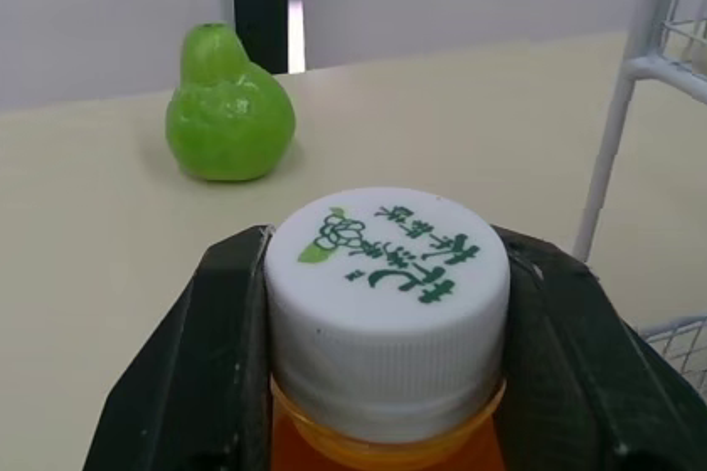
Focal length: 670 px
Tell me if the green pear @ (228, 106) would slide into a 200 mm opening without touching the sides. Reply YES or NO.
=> YES
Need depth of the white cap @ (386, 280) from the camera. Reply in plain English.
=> The range from the camera to the white cap @ (386, 280) is 77 mm.
